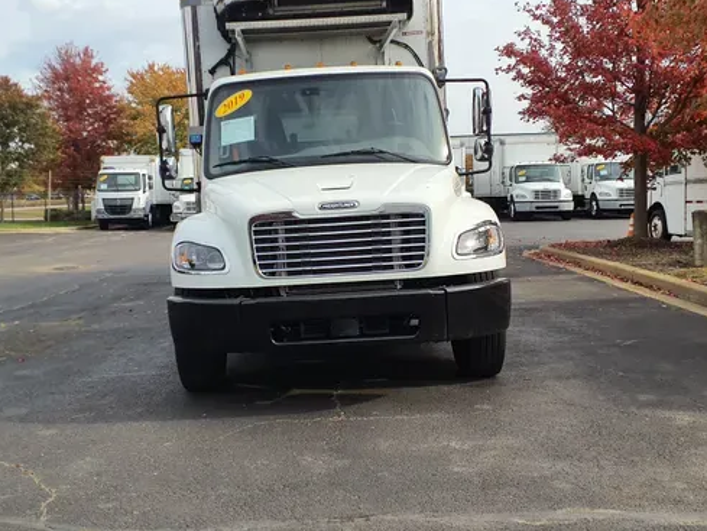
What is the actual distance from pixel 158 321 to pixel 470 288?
16.4 ft

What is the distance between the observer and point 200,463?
174 inches

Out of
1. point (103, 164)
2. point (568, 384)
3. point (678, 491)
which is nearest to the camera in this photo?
point (678, 491)

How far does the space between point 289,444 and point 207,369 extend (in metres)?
1.24

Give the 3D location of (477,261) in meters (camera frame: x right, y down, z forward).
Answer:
(0.81, -0.03, 5.45)

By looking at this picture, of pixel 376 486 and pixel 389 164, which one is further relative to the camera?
pixel 389 164

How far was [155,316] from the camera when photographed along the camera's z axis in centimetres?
979

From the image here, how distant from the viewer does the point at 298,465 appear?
4379 millimetres

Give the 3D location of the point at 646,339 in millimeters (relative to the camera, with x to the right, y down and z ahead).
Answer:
(2603, 651, 7530)

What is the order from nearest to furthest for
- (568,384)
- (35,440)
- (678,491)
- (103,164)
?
(678,491) < (35,440) < (568,384) < (103,164)

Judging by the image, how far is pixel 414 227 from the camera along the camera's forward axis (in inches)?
211

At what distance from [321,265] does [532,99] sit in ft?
34.3

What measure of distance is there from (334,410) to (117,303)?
6.43m

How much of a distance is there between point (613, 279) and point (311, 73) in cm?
692

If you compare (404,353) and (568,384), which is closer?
(568,384)

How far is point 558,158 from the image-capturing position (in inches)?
678

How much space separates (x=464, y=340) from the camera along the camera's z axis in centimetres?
595

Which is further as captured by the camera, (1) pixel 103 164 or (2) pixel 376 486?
(1) pixel 103 164

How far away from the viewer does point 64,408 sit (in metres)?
5.62

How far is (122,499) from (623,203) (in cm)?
3057

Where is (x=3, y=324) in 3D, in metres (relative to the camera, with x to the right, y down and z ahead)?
(-4.02, 0.68, 9.47)

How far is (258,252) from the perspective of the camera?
17.5 feet

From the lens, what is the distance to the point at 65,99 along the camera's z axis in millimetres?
41060
